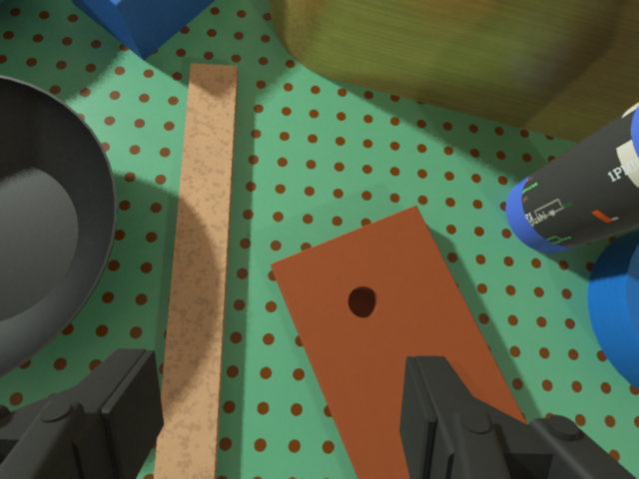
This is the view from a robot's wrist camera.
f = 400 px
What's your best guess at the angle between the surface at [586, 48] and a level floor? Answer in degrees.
Roughly 90 degrees
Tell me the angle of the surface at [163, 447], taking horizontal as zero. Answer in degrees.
Roughly 0 degrees
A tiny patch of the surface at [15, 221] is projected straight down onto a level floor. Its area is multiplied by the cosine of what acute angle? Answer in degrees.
Roughly 0 degrees
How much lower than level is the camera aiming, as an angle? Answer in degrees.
Roughly 75 degrees
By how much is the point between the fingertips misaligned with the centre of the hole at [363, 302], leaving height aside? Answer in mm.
Roughly 46 mm
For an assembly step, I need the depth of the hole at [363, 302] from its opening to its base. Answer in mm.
Roughly 12 mm
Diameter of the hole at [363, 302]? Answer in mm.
Roughly 14 mm
